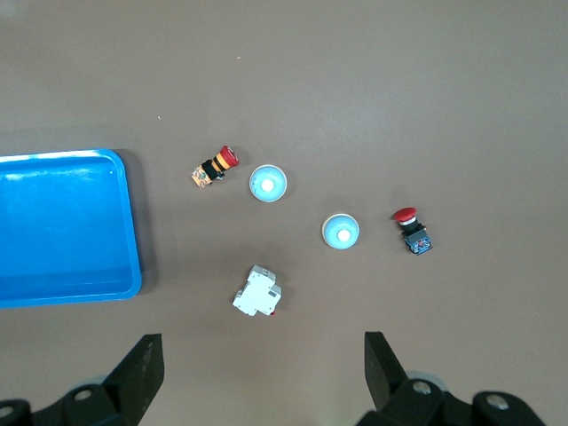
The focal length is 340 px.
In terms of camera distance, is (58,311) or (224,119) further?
(58,311)

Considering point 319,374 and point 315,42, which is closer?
point 315,42

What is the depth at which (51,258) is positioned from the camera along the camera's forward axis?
623 mm

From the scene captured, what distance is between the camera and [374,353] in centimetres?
13.1

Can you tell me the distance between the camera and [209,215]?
610mm

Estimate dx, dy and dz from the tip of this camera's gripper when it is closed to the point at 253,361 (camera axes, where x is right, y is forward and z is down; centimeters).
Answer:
(-5.2, 49.5, 22.4)

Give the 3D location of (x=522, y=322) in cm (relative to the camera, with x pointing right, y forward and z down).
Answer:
(44.6, 64.2, 20.4)

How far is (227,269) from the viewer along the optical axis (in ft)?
2.06

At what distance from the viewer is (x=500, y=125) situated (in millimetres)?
580

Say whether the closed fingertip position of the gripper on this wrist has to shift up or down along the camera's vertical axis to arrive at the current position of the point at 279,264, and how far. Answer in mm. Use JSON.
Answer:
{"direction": "down", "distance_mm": 30}

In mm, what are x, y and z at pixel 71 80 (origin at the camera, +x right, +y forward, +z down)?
(-360, 571, -225)

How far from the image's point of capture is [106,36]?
559 millimetres

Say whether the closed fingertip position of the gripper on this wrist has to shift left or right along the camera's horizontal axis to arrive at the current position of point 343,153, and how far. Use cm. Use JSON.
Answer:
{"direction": "right", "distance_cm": 10.9}

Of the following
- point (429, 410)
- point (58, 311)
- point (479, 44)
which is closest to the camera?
point (429, 410)

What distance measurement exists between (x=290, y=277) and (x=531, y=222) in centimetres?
44.2

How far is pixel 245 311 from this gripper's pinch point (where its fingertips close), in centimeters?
45.9

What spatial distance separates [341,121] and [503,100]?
276mm

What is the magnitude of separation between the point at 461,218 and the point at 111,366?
0.71m

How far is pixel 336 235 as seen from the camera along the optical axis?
0.58 m

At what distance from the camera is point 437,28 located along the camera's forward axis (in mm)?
555

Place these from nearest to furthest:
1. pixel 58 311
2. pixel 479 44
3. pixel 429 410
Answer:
pixel 429 410
pixel 479 44
pixel 58 311

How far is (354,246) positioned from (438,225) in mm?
154

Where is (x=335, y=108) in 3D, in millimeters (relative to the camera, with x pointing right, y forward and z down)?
(84, 578, -178)

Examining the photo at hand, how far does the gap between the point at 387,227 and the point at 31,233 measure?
0.64 m

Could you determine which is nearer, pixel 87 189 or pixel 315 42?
pixel 315 42

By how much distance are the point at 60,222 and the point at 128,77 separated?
283 mm

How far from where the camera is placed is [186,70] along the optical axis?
0.57 meters
